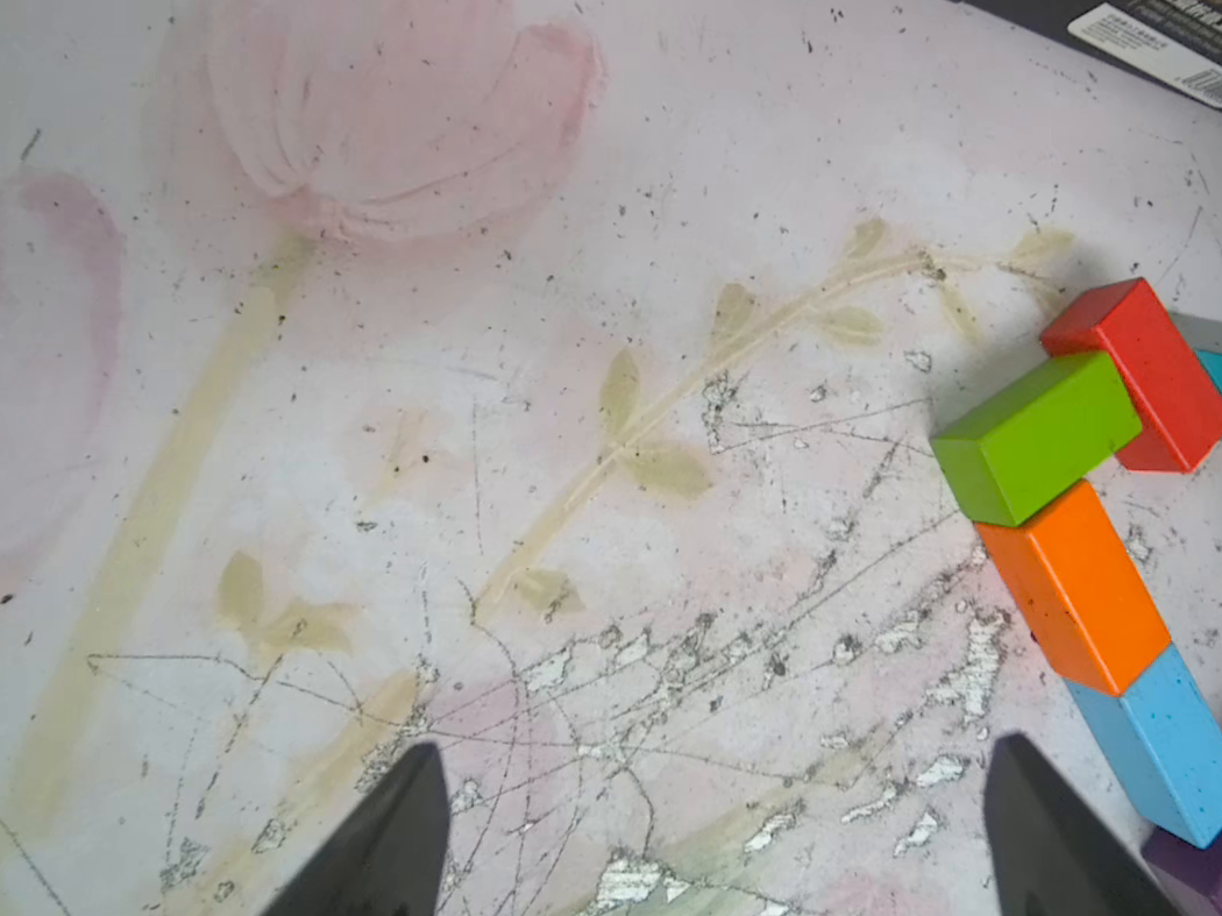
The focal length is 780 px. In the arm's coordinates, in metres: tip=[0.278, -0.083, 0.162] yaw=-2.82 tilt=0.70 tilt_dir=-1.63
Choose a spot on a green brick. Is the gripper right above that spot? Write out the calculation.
Green brick: at (1056, 420)
Spot straight below the gripper: (573, 608)
Error right in the picture: about 0.151 m
Error up in the picture: about 0.053 m
Picture right, in the arm's axes = (cos(yaw), sin(yaw)) = (cos(-2.82), sin(-2.82)) = (-0.949, -0.316)
Picture up, in the arm's axes = (-sin(yaw), cos(yaw)) = (0.316, -0.949)
Move = error right * picture right + error up * picture up = 0.151 * (-0.949, -0.316) + 0.053 * (0.316, -0.949) = (-0.127, -0.098) m
Goal = tip + move = (0.278, -0.083) + (-0.127, -0.098) = (0.151, -0.181) m
Distance to move = sqrt((-0.127)^2 + (-0.098)^2) = 0.160 m
Lined up (within 0.02 m)? 0.160 >= 0.02, so no
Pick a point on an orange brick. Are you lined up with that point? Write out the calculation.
Orange brick: at (1064, 560)
Spot straight below the gripper: (573, 608)
Error right in the picture: about 0.151 m
Error up in the picture: about 0.011 m
Picture right, in the arm's axes = (cos(yaw), sin(yaw)) = (cos(-2.82), sin(-2.82)) = (-0.949, -0.316)
Picture up, in the arm's axes = (-sin(yaw), cos(yaw)) = (0.316, -0.949)
Move = error right * picture right + error up * picture up = 0.151 * (-0.949, -0.316) + 0.011 * (0.316, -0.949) = (-0.140, -0.058) m
Goal = tip + move = (0.278, -0.083) + (-0.140, -0.058) = (0.138, -0.141) m
Distance to move = sqrt((-0.140)^2 + (-0.058)^2) = 0.152 m
Lined up (within 0.02 m)? 0.152 >= 0.02, so no
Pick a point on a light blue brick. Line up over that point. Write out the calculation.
Light blue brick: at (1157, 730)
Spot straight below the gripper: (573, 608)
Error right in the picture: about 0.187 m
Error up in the picture: about -0.041 m
Picture right, in the arm's axes = (cos(yaw), sin(yaw)) = (cos(-2.82), sin(-2.82)) = (-0.949, -0.316)
Picture up, in the arm's axes = (-sin(yaw), cos(yaw)) = (0.316, -0.949)
Move = error right * picture right + error up * picture up = 0.187 * (-0.949, -0.316) + (-0.041) * (0.316, -0.949) = (-0.190, -0.020) m
Goal = tip + move = (0.278, -0.083) + (-0.190, -0.020) = (0.088, -0.103) m
Distance to move = sqrt((-0.190)^2 + (-0.020)^2) = 0.191 m
Lined up already (within 0.02 m)? 0.191 >= 0.02, so no
